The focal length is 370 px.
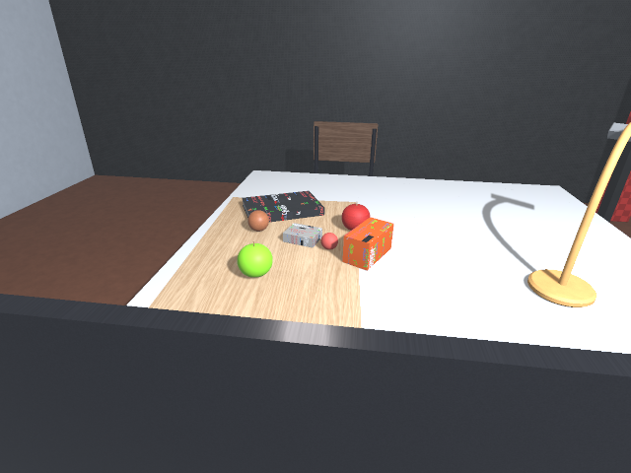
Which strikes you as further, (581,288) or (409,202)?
(409,202)

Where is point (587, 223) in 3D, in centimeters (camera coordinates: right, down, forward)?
(51.7, -2.5, 71.2)

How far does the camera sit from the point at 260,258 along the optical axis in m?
0.78

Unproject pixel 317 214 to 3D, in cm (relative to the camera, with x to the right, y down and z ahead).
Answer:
(0.7, -6.5, 110.5)

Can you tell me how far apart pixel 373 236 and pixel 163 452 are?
61.4cm

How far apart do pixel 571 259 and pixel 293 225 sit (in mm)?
621

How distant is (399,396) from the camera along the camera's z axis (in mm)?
248

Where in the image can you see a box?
(303, 235)

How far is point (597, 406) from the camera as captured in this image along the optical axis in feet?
0.75

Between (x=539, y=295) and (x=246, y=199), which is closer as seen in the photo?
(x=539, y=295)

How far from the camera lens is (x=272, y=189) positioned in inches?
51.56

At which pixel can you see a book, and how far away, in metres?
(285, 206), 1.107 metres

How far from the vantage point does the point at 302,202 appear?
113.6 centimetres

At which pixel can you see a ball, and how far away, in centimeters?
(258,221), 97.7 centimeters

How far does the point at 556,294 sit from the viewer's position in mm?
741

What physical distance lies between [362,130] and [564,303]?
1923mm

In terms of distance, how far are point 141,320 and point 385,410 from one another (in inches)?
6.99

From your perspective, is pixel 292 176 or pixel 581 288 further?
pixel 292 176

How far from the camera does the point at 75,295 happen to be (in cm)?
215.6

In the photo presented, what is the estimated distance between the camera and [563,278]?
763 millimetres
